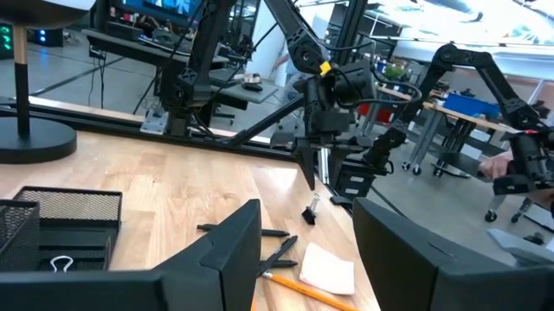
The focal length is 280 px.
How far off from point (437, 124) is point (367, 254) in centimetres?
437.0

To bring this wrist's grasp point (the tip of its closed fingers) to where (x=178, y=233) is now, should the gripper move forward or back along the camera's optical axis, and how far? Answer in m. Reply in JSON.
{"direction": "forward", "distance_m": 0.278}

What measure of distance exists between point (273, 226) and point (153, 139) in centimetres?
36.9

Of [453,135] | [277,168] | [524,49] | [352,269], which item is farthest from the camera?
[524,49]

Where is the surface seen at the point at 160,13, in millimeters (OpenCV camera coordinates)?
(-509, -623, 1190)

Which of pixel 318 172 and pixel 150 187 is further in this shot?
pixel 318 172

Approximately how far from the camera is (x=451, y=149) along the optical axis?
3820 mm

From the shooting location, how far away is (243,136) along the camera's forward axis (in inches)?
28.11

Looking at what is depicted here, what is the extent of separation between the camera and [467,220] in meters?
2.91

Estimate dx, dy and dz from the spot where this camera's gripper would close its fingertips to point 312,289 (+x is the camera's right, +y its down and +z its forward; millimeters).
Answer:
(33, 150, 249)

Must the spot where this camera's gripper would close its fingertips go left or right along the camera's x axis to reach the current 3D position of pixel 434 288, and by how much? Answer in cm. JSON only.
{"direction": "right", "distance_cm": 2.3}

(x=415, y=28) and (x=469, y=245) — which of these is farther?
(x=415, y=28)

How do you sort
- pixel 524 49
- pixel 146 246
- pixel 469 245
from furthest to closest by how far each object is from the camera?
pixel 524 49, pixel 469 245, pixel 146 246

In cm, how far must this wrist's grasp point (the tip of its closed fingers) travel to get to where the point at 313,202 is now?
43.5

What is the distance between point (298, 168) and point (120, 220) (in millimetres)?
450

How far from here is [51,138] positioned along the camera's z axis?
1.573ft

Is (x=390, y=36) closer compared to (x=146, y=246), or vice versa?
(x=146, y=246)

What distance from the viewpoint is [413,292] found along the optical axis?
0.07 metres

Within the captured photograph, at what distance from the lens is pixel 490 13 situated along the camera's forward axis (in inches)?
176.67

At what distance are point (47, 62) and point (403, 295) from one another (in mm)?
5179

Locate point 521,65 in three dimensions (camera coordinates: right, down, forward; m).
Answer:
(3.932, -1.517, 4.503)

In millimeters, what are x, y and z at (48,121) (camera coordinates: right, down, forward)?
(-448, -72, 537)

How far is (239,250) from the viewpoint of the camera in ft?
0.23

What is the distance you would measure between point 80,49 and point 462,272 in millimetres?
6085

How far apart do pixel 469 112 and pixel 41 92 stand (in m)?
4.74

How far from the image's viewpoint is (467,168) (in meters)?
3.52

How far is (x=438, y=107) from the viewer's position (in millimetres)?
3581
